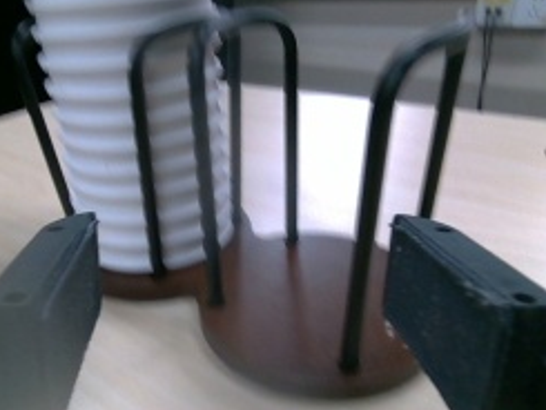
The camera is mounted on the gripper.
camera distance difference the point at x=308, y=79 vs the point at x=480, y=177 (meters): 1.31
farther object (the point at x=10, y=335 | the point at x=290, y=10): point at x=290, y=10
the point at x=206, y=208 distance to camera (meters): 0.20
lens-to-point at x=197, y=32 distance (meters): 0.18
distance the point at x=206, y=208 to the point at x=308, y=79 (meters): 1.54
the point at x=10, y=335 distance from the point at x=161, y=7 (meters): 0.16
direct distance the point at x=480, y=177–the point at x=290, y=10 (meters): 1.41
